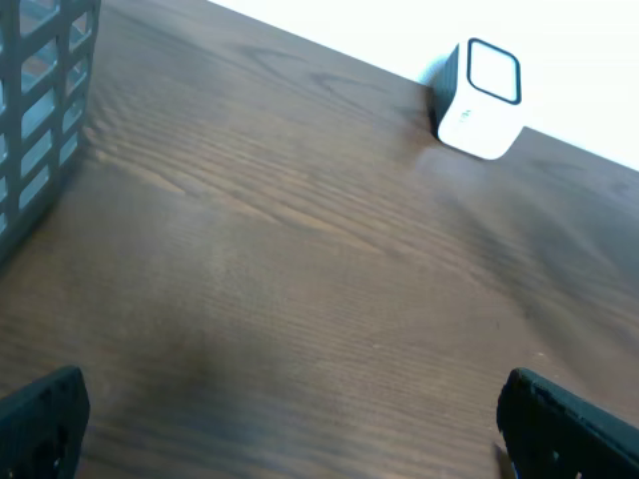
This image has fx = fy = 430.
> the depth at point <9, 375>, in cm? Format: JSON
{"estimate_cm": 18.7}
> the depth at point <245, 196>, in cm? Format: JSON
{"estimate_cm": 32.6}
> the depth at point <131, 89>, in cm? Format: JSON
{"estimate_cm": 35.3}
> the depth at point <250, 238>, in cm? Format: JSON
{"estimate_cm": 30.0}
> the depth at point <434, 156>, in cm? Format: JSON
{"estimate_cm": 48.5}
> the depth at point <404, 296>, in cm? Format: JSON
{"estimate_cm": 32.4}
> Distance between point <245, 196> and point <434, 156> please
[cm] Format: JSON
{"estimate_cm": 24.9}
